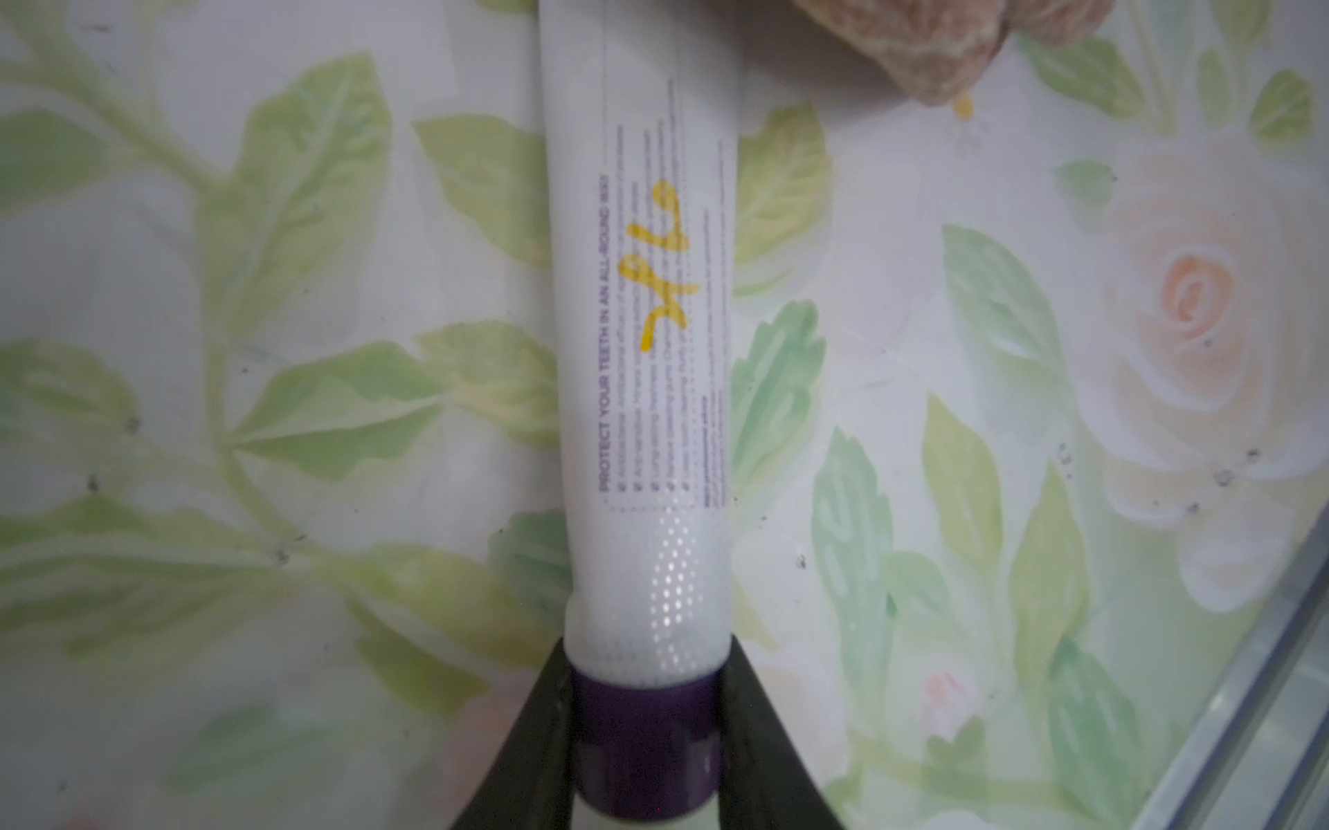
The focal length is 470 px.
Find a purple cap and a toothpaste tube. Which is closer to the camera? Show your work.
Purple cap: at (648, 733), depth ≈ 7.5 cm
Toothpaste tube: at (639, 61), depth ≈ 10.1 cm
Comparison: 7.5 < 10.1
Closer to the camera: purple cap
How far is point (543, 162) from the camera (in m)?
0.10
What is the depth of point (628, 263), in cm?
9.4
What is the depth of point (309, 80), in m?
0.09
